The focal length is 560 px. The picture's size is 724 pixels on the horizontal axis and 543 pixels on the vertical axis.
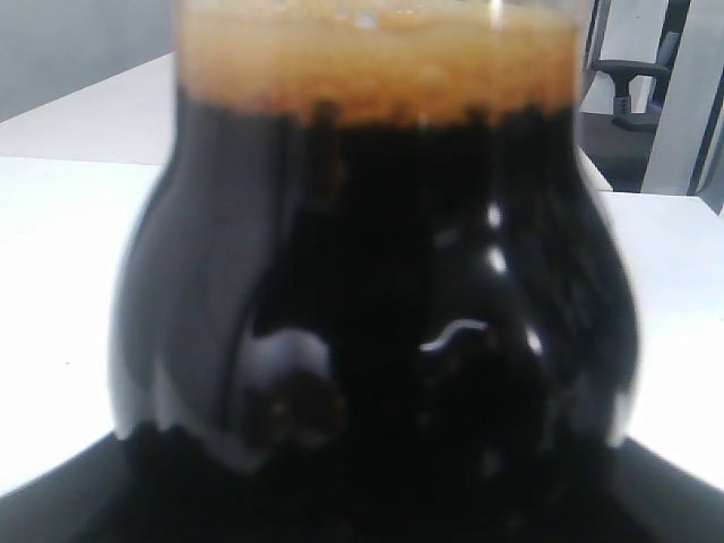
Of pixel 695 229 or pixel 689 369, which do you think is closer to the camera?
pixel 689 369

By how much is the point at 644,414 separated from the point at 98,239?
0.380 meters

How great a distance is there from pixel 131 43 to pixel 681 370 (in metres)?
1.577

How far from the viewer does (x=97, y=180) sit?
528mm

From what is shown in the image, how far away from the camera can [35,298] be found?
1.174 ft

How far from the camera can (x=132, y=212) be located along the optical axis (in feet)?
1.544

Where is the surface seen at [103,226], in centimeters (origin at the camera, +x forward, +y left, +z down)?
(44.7, 20.5, -1.5)

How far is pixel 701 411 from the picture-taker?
271 millimetres

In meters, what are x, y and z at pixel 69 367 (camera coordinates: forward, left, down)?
(0.300, 0.155, 0.065)

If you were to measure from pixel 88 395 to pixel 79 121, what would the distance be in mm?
528

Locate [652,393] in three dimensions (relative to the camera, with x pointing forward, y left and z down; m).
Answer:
(0.281, -0.146, 0.073)

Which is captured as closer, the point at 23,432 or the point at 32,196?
the point at 23,432

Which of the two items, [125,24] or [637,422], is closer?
[637,422]

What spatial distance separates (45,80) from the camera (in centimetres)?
121.9

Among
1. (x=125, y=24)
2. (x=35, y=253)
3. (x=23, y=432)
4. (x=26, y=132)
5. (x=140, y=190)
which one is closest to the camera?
(x=23, y=432)

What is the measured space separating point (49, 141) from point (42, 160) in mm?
72

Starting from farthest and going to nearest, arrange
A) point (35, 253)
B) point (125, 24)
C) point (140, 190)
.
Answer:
point (125, 24)
point (140, 190)
point (35, 253)

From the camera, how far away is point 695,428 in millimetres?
261

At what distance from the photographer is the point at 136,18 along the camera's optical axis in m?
1.532

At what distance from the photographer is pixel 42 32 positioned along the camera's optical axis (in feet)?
3.936

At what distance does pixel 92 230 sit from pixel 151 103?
40.2 cm

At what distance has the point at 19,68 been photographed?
3.753 feet

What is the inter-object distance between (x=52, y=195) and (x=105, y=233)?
0.102 m
